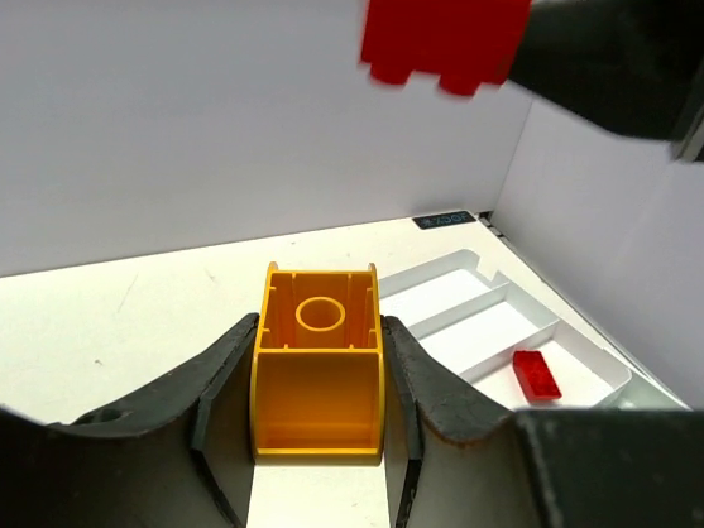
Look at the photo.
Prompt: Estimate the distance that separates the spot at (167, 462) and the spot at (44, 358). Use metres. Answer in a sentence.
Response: The distance separating the spot at (167, 462) and the spot at (44, 358) is roughly 0.536 m.

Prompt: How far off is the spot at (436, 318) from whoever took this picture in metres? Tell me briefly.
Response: The depth of the spot at (436, 318) is 0.602 m.

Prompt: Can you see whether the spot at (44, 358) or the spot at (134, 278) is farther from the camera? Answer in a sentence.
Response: Of the spot at (44, 358) and the spot at (134, 278), the camera is farther from the spot at (134, 278).

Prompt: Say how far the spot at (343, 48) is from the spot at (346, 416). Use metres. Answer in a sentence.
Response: Measured in 3D, the distance from the spot at (343, 48) to the spot at (346, 416) is 0.557 m.

